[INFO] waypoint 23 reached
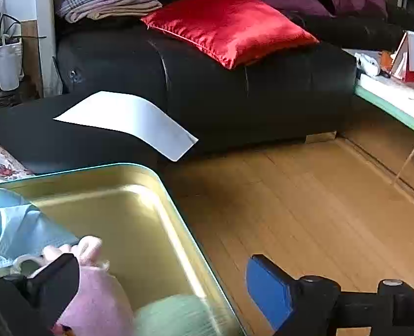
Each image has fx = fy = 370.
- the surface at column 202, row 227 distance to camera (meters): 0.865
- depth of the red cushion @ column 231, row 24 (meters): 0.988
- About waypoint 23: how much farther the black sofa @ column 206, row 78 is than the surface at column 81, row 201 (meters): 0.595
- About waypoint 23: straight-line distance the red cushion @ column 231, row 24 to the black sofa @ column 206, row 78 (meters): 0.196
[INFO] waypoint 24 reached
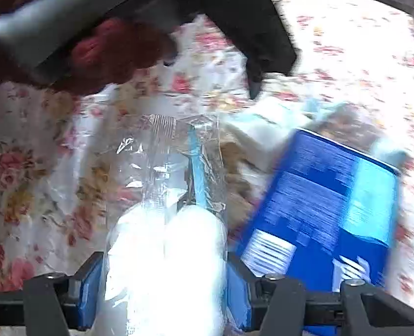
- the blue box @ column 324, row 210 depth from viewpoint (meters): 0.215
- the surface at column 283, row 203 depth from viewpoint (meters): 0.216
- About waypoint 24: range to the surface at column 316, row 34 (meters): 0.533
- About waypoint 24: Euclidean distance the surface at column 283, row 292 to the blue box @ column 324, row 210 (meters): 0.132
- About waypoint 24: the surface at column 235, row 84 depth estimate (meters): 0.395
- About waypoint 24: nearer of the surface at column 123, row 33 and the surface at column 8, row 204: surface at column 123, row 33
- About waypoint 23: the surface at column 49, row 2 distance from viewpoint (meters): 0.973
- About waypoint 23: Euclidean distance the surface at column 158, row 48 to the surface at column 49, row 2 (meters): 0.403
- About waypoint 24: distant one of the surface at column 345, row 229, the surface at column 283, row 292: surface at column 345, row 229
